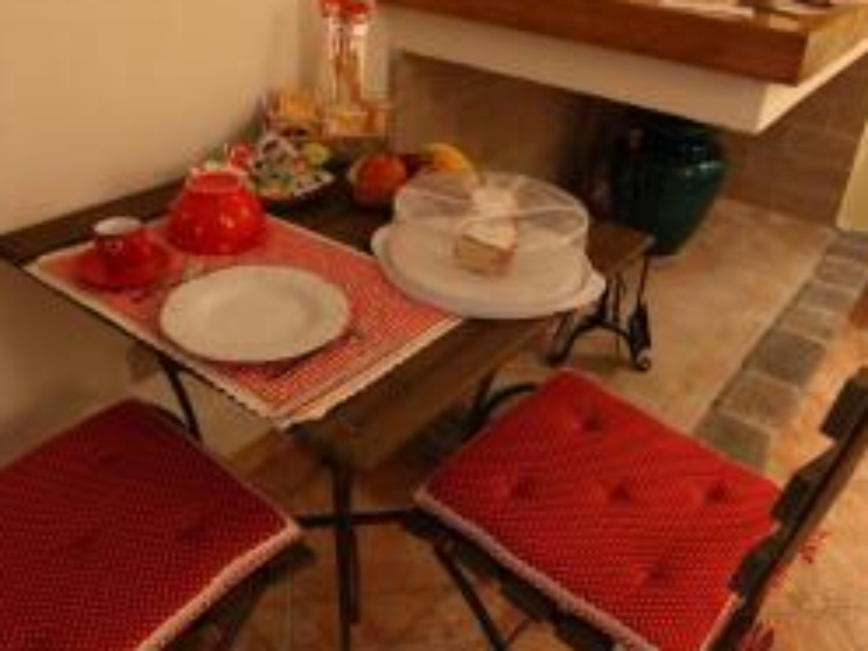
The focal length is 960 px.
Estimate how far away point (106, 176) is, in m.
1.264
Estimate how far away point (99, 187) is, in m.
1.260
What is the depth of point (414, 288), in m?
1.063
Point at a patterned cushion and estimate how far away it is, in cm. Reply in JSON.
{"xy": [68, 575], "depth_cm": 94.0}
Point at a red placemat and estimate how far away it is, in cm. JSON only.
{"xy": [288, 379], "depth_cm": 91.4}
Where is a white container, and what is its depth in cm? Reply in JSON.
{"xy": [505, 250], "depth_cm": 107.1}
